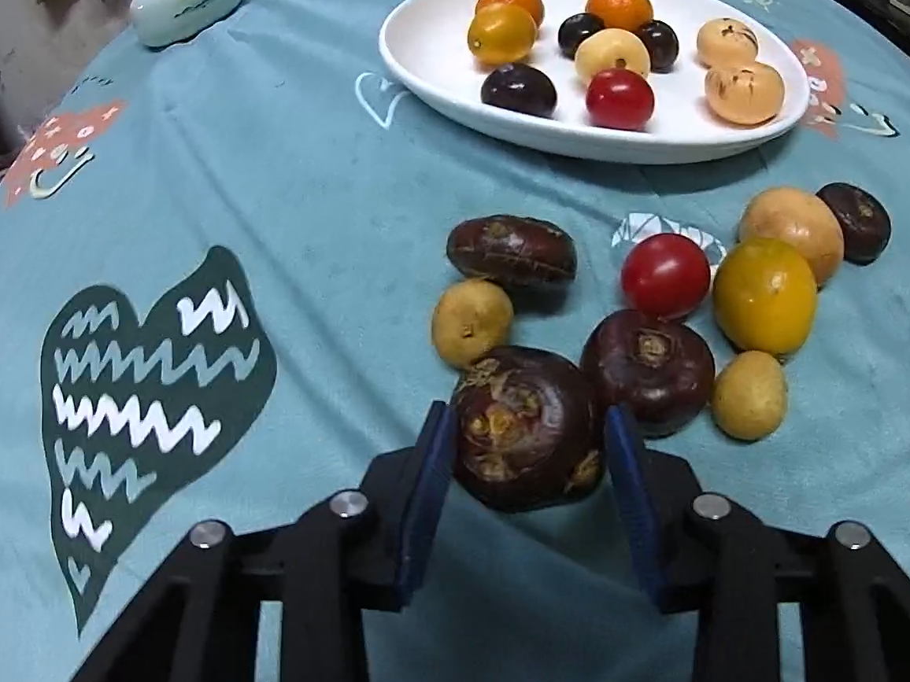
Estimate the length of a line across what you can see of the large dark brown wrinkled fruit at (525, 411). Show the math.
True size ≈ 4.5 cm
Endpoints: (525, 347), (527, 510)
Apparent size = √((527 − 525)² + (510 − 347)²) = 163 px
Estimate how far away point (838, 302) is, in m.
0.176
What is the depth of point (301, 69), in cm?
28.1
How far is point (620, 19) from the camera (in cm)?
26.6
